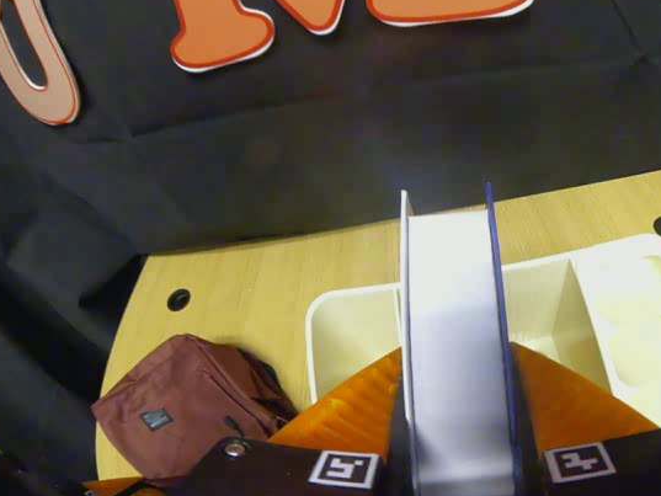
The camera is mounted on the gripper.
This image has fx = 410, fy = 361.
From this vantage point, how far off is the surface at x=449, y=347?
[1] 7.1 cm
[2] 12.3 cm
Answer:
[2] 12.3 cm
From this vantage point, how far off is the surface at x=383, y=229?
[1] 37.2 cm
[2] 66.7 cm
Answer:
[2] 66.7 cm
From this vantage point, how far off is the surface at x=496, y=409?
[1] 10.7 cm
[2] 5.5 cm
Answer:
[1] 10.7 cm
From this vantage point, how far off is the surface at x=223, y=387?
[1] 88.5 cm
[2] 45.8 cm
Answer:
[2] 45.8 cm
